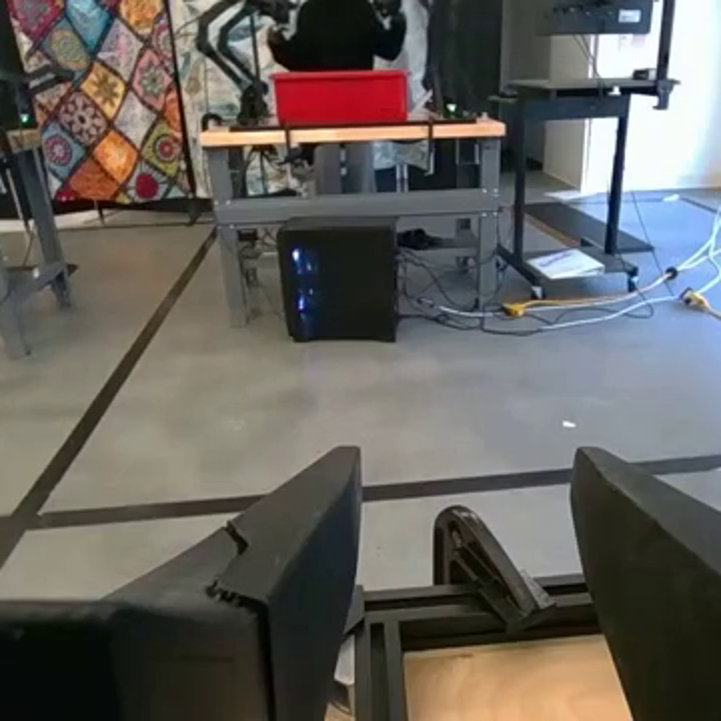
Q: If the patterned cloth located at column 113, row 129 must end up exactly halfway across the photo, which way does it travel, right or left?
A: Right
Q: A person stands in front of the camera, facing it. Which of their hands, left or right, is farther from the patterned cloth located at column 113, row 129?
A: Left
